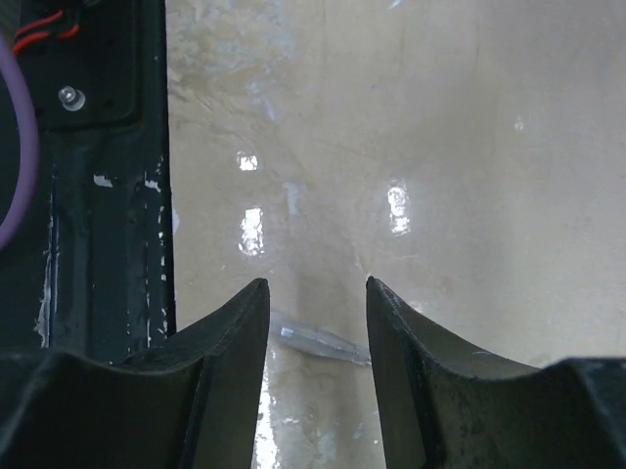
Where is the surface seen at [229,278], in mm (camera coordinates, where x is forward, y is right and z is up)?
(206, -49, -21)

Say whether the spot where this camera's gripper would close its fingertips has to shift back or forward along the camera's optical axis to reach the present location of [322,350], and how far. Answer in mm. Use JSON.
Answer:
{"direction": "forward", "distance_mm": 47}

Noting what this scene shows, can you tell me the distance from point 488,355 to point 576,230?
6.39 inches

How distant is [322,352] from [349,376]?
18 mm

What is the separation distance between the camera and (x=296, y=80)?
0.226m

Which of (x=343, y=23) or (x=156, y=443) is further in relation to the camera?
(x=343, y=23)

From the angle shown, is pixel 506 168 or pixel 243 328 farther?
pixel 506 168

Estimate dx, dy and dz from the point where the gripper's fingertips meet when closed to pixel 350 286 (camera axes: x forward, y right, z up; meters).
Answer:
(0.053, 0.017, -0.006)

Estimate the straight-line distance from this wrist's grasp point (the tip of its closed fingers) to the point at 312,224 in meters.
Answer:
0.066

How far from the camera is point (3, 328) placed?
0.201 m

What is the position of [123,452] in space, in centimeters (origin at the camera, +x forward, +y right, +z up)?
(4.7, -2.5, -2.7)

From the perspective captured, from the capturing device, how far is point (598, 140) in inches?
8.29

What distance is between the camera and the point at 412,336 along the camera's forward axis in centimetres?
8.8

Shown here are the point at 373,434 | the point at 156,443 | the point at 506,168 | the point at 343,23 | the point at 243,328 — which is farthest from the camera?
the point at 343,23

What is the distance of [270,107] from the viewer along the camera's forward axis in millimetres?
223

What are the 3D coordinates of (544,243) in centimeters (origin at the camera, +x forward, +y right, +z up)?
(20.1, 11.8, -0.2)

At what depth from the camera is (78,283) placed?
204 mm

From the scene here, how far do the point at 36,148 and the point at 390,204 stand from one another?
0.177m

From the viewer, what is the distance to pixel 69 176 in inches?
8.48

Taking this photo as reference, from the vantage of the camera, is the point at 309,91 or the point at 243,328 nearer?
the point at 243,328

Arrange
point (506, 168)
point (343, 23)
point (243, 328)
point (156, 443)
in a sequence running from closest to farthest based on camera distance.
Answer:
point (156, 443), point (243, 328), point (506, 168), point (343, 23)

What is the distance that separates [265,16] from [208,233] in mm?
139

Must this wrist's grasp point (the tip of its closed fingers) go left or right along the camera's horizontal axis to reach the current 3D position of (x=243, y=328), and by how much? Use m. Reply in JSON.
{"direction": "left", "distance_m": 0.018}

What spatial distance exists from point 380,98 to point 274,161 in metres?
0.071

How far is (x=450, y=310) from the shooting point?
7.77 inches

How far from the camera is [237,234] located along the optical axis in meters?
0.210

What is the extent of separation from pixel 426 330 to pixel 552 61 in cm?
21.1
